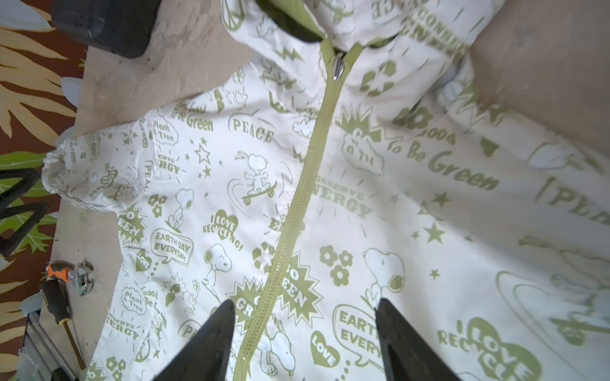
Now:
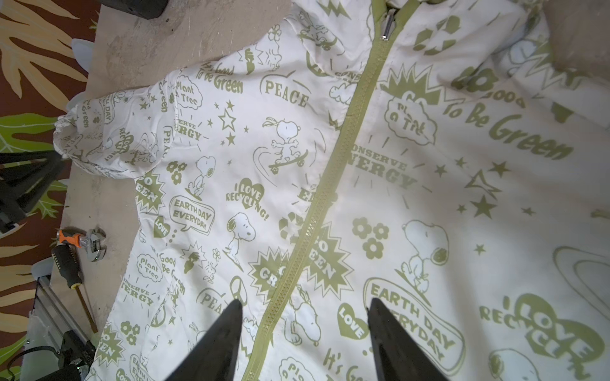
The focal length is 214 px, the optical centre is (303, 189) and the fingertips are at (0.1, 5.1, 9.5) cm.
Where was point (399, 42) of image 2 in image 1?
[348, 82]
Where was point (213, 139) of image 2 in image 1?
[191, 172]
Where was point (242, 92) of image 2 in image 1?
[213, 129]
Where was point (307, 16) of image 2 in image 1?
[267, 59]
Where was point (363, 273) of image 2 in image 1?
[332, 301]
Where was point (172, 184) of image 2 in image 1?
[153, 217]
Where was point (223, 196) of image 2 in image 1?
[200, 228]
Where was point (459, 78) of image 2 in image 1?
[399, 117]
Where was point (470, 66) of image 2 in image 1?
[406, 106]
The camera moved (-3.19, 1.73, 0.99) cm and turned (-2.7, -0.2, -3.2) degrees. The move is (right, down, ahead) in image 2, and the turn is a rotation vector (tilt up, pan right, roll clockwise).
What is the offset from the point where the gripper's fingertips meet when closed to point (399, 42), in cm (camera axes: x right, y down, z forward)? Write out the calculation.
In image 1: (348, 82)
Lens distortion: small
Corrected for the turn = (348, 82) rotated by (2.7, 0.2, 3.2) degrees = (356, 72)
Parallax in x = 356 − 399 = -43 px
Pixels from centre = 356 − 303 = 53 px
Depth = (focal length × move right − pixels from centre × move ahead) / parallax = (214 × (-3.19) − 53 × 0.99) / (-43) = (-682.66 − 52.47) / (-43) = -735.13 / (-43) = 17.1 cm
Right of the camera ≈ 7.7 cm
Down from the camera ≈ -11.0 cm
Offset = (right, down, depth) − fingertips = (7.7, -11.0, 17.1) − (0.1, 5.1, 9.5) = (7.6, -16.1, 7.6) cm
Would closing now pinch that exact spot? no
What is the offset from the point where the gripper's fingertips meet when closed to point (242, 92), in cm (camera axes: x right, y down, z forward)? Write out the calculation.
In image 1: (213, 129)
Lens distortion: small
Corrected for the turn = (213, 129) rotated by (2.7, 0.2, 3.2) degrees = (216, 113)
Parallax in x = 216 − 242 = -26 px
Pixels from centre = 216 − 303 = -87 px
Depth = (focal length × move right − pixels from centre × move ahead) / parallax = (214 × (-3.19) − (-87) × 0.99) / (-26) = (-682.66 − (-86.13)) / (-26) = -596.53 / (-26) = 22.9 cm
Right of the camera ≈ -6.6 cm
Down from the camera ≈ -9.8 cm
Offset = (right, down, depth) − fingertips = (-6.6, -9.8, 22.9) − (0.1, 5.1, 9.5) = (-6.7, -14.9, 13.4) cm
Would closing now pinch that exact spot? no
